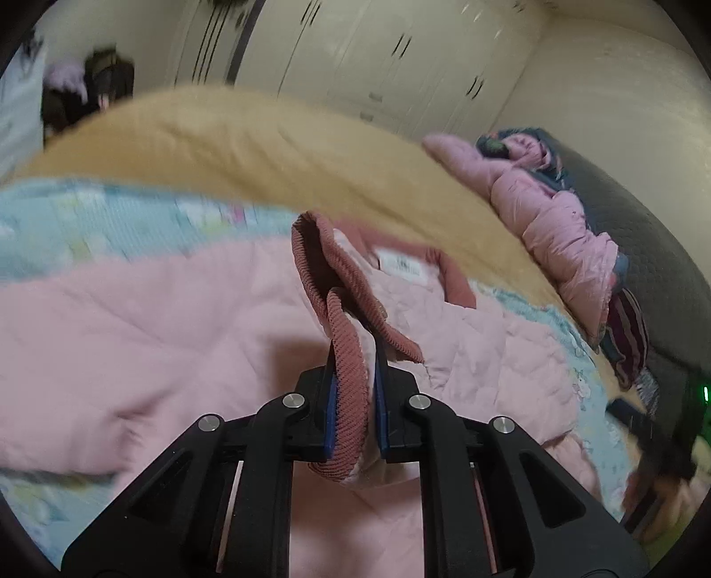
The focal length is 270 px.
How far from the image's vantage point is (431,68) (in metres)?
1.755

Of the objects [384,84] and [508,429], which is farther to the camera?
[384,84]

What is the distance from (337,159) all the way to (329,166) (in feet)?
0.243

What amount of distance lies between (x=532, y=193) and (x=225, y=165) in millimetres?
1044

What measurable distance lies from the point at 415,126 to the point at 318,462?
8.643 ft

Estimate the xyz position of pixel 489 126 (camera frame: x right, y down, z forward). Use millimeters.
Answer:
(1339, -1571, 2180)

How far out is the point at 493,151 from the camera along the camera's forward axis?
114.0 cm

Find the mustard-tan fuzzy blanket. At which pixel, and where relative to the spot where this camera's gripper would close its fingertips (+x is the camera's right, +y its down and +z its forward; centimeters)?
(267, 147), offset (-20.5, -35.2, 42.8)

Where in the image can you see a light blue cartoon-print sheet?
(89, 213)

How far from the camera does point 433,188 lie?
2.794 ft

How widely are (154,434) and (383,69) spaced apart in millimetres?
2512

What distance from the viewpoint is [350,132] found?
1003 millimetres

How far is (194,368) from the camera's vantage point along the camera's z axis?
16.3cm

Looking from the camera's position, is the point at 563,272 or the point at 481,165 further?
the point at 481,165

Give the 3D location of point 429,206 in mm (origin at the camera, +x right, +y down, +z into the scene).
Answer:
(198, -204, 691)

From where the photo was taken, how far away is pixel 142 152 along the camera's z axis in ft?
1.171

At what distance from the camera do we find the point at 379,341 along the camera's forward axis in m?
0.106

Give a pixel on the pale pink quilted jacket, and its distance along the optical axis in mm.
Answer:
[133, 338], 148 mm

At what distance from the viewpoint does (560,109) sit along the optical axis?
142.5cm

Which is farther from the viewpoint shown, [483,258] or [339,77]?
[339,77]
